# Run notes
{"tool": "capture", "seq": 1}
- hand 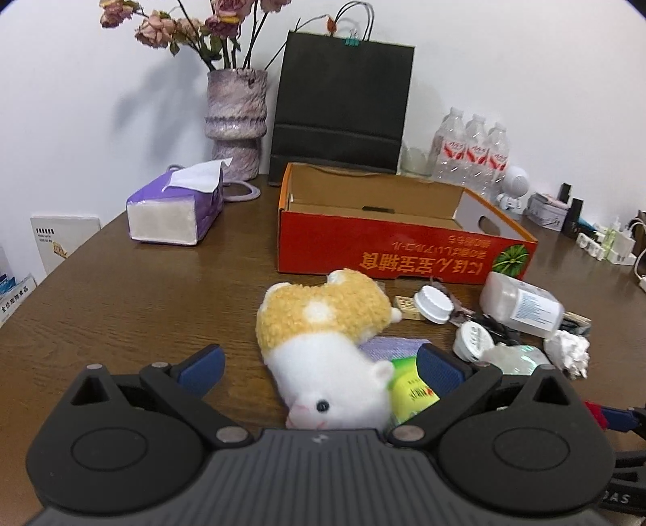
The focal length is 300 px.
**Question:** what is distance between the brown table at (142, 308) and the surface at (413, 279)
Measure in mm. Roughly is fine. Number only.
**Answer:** 292

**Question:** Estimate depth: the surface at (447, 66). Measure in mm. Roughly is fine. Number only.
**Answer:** 537

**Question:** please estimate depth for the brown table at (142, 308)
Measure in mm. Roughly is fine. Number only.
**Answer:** 249

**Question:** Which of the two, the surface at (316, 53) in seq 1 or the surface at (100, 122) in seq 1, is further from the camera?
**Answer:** surface at (100, 122) in seq 1

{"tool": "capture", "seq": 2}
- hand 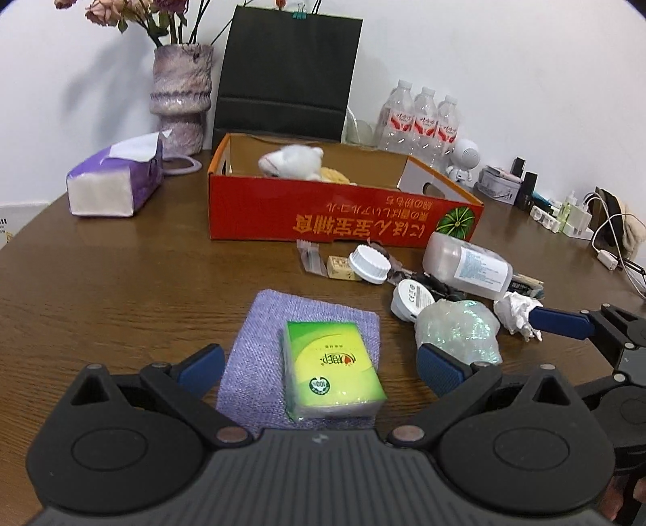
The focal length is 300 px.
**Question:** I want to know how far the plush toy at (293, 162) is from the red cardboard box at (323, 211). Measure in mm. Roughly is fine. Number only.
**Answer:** 58

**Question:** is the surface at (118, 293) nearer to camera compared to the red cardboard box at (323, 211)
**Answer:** Yes

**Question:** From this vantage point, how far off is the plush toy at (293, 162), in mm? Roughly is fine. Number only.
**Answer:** 275

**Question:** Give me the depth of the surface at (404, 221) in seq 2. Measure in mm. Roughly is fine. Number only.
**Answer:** 330

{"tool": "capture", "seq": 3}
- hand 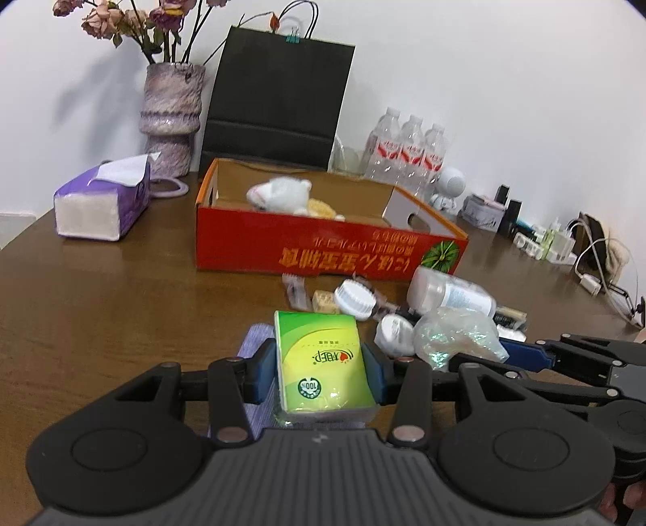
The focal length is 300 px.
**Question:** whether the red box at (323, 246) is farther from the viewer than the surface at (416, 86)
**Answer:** No

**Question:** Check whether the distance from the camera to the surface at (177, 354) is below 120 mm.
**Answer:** No

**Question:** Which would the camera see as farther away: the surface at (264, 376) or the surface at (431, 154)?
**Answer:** surface at (431, 154)

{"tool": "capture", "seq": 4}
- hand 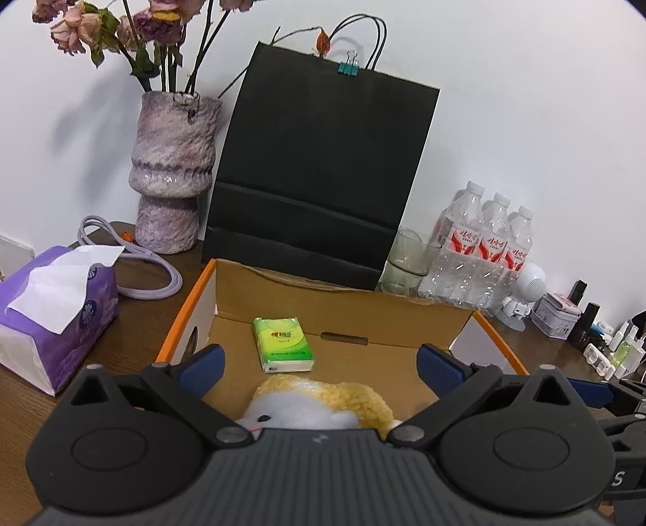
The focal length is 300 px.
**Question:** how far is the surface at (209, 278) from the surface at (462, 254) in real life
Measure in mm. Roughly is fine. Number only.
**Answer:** 402

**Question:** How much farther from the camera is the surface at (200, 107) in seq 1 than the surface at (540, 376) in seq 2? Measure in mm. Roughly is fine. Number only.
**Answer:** 529

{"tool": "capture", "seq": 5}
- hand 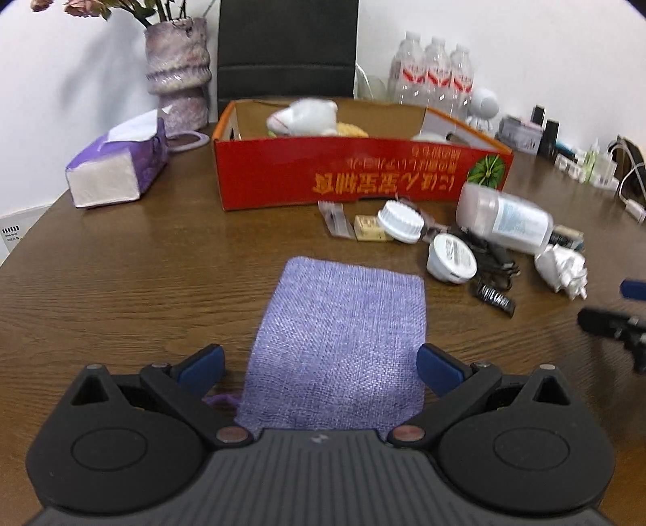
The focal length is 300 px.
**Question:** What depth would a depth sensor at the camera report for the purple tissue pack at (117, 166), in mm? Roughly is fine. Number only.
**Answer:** 260

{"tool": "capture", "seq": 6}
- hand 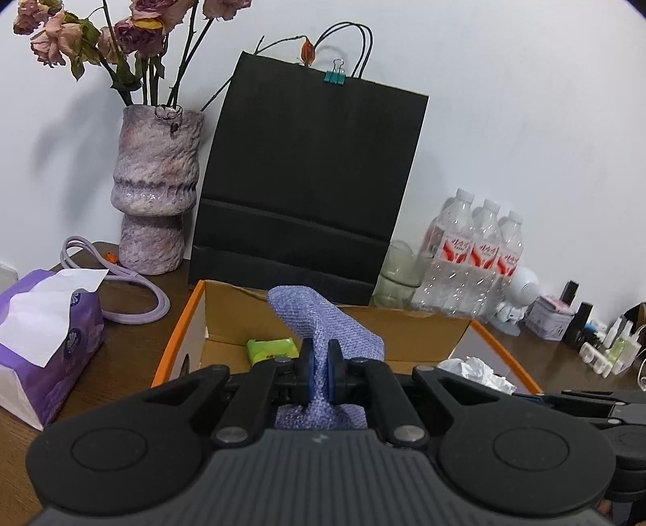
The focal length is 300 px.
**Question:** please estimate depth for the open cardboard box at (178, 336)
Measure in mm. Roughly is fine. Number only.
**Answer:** 193

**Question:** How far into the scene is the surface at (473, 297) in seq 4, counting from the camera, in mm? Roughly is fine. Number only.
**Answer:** 531

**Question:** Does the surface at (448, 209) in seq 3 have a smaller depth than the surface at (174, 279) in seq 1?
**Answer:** No

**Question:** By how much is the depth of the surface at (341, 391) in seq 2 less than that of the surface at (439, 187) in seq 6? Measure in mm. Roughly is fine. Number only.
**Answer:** 330

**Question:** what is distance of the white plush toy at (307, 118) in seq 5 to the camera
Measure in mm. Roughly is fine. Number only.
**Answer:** 237

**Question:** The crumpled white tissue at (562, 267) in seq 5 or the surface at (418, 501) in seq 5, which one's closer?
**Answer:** surface at (418, 501) in seq 5

